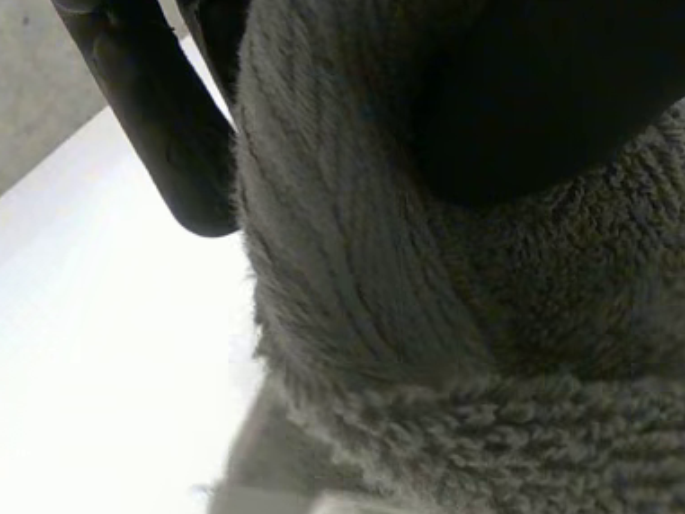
1. Distance of the surface at (x=40, y=229) from the lens?
A. 107.0 centimeters
B. 59.1 centimeters
C. 193.8 centimeters
B
2. Camera-wise, the surface at (x=13, y=112) or the surface at (x=26, y=272), which is closer?
A. the surface at (x=26, y=272)
B. the surface at (x=13, y=112)
A
3. which is deeper the surface at (x=8, y=259) or the surface at (x=13, y=169)
A. the surface at (x=13, y=169)
B. the surface at (x=8, y=259)
A
4. Depth to the surface at (x=17, y=155), please.
A. 32.7 centimeters
B. 67.8 centimeters
B
5. What's the depth to the surface at (x=47, y=324)?
A. 22.7 centimeters
B. 5.0 centimeters
C. 48.3 centimeters
D. 10.6 centimeters
C
6. Measure how far the surface at (x=13, y=112) and the surface at (x=17, y=155) are from each other.
A. 4.0 centimeters
B. 37.1 centimeters
C. 17.7 centimeters
D. 8.5 centimeters
A
